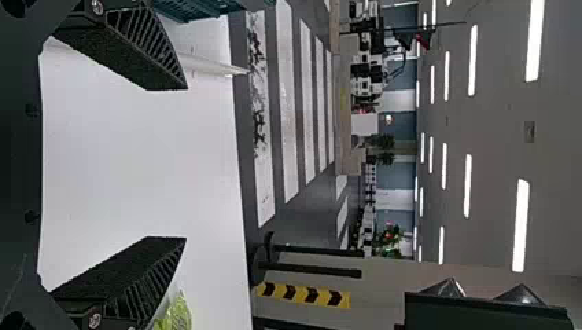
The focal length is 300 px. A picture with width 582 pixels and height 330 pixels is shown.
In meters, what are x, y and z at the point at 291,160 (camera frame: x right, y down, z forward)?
(0.006, -0.041, 3.548)

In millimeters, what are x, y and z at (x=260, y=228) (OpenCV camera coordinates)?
(-278, 585, 2668)

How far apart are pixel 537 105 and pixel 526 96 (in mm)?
285

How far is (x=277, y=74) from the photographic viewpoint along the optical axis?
308.6cm

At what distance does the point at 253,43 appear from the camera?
249.9cm

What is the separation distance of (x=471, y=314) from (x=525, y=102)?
3217 millimetres

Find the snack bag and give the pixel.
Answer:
(175, 314)

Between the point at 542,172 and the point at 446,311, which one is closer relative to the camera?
the point at 446,311

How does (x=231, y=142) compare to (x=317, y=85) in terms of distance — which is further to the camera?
(x=317, y=85)

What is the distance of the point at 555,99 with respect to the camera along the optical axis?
294.3 centimetres

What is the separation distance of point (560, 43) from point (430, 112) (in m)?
7.662

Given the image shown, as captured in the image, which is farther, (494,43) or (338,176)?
(338,176)

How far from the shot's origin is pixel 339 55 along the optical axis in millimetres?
6519

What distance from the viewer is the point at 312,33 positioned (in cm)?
452.0

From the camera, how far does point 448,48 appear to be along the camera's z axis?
7544 millimetres

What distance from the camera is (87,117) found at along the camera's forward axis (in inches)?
12.85

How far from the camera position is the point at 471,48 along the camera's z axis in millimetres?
5576

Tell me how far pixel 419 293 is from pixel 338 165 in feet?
16.969
